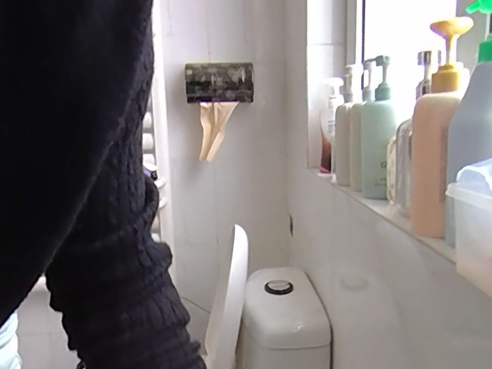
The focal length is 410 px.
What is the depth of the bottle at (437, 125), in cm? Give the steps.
Endpoints: (450, 19), (420, 236)
True span ≈ 22.8 cm
Span in the image = √((450 - 420)² + (236 - 19)²) = 219 px
Distance from the camera = focal length · true span / span in the image = 410 · 22.8 / 219 = 42.7 cm
